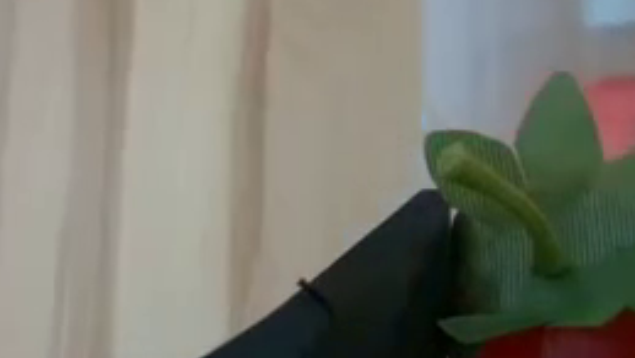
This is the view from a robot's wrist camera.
Input: Straight-line distance, the spot at (145, 143) to the spot at (126, 94)? Use metres. Digits only.
Output: 0.017
Input: If I'm looking through this camera, how far away is the spot at (106, 187)? Use metres. Digits only.
Output: 0.247
Input: Work out how much farther the spot at (109, 163) lies from the camera than the spot at (633, 243) does. Use metres. Digits only.
Output: 0.164
Input: Give me the range from the camera to the spot at (126, 94). Use metres. Digits only.
Output: 0.246
Input: Depth of the spot at (143, 246) from the viewer? Use metres. Digits only.
Output: 0.238
Input: What distance separates the spot at (145, 143) from the camera? Use metres. Digits only.
Output: 0.241
